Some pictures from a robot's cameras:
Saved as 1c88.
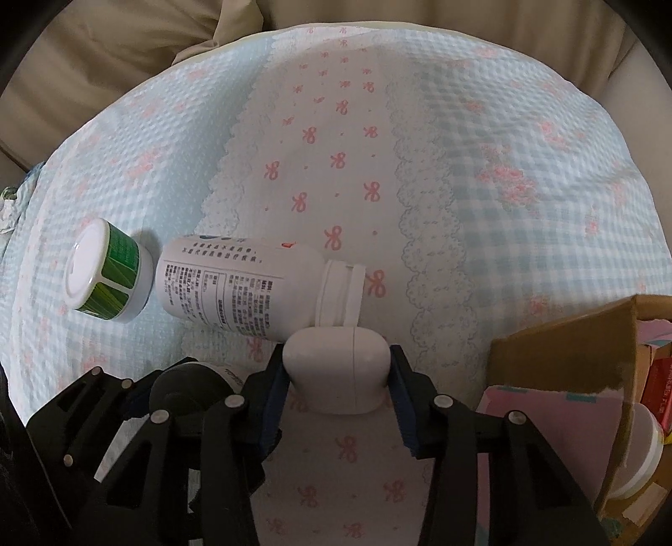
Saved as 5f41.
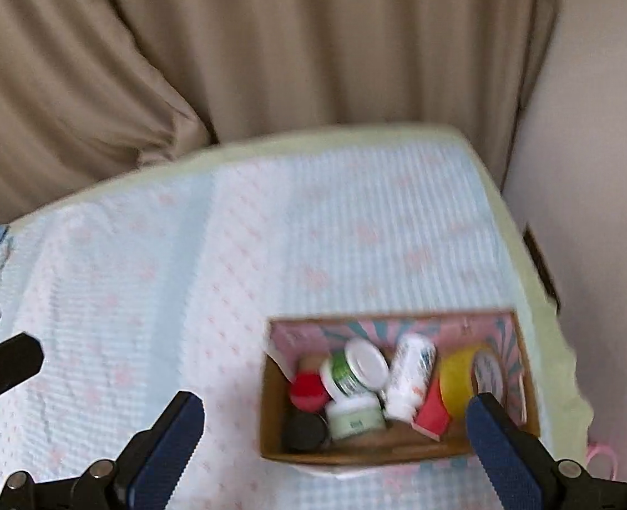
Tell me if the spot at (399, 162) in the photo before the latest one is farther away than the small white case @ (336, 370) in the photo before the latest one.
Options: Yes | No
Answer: Yes
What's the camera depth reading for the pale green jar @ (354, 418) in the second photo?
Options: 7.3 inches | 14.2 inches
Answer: 14.2 inches
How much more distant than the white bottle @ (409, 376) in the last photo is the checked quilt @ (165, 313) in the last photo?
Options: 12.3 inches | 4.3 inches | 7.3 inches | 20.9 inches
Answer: 7.3 inches
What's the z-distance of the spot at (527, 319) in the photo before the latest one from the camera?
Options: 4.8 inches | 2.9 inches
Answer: 4.8 inches
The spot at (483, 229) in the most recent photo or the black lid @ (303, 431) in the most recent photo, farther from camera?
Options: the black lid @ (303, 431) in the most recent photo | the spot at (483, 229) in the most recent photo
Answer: the spot at (483, 229) in the most recent photo
